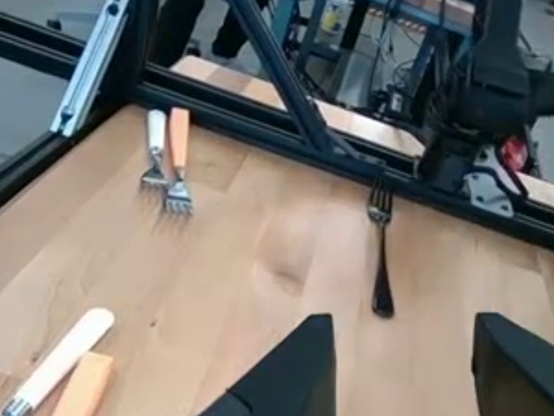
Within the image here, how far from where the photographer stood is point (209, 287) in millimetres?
444

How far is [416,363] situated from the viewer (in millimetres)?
432

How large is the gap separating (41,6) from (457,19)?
189.4 centimetres

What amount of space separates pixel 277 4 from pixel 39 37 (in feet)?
4.386

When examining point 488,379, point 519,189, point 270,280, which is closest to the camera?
point 488,379

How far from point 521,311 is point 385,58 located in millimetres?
2429

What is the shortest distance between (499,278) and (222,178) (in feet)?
0.924

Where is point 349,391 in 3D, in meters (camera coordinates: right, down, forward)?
(0.049, 0.122, 0.394)

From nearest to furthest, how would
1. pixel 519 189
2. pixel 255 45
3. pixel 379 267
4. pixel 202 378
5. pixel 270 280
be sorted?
pixel 202 378 → pixel 270 280 → pixel 379 267 → pixel 255 45 → pixel 519 189

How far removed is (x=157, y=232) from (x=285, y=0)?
154.7 cm

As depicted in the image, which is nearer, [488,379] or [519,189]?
[488,379]

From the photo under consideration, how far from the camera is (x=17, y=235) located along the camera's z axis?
441 millimetres

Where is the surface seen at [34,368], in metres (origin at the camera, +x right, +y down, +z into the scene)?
(-0.137, 0.092, 0.351)

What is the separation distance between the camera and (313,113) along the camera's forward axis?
627 millimetres

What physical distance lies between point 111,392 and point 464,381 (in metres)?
0.246

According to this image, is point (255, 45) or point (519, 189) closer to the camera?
point (255, 45)

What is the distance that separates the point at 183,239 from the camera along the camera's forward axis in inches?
19.12

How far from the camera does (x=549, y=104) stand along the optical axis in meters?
0.552

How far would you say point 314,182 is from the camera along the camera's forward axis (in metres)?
0.619

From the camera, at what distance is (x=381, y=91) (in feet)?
8.770

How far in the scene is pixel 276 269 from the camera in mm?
484

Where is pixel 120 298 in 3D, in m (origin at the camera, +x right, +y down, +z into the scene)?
(-0.103, 0.061, 0.414)

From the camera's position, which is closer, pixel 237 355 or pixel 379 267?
pixel 237 355
